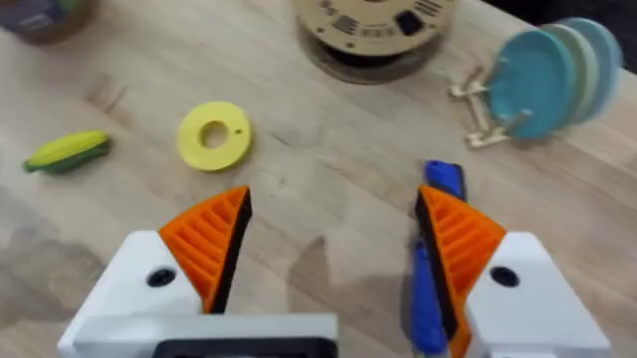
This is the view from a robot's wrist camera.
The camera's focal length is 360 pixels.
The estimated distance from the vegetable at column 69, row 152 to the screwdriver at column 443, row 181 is 42.9 cm.
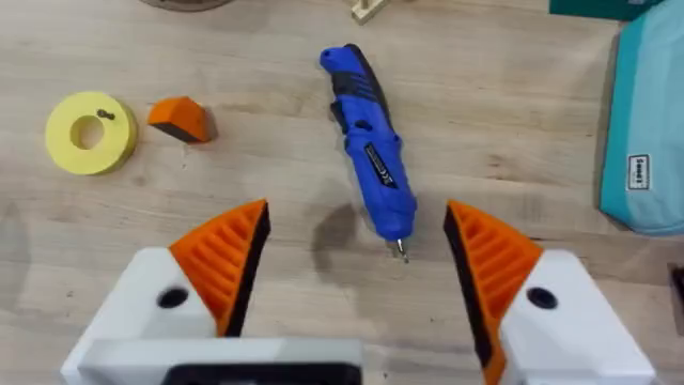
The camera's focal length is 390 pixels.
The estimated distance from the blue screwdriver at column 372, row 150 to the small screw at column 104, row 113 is 27.6 cm.
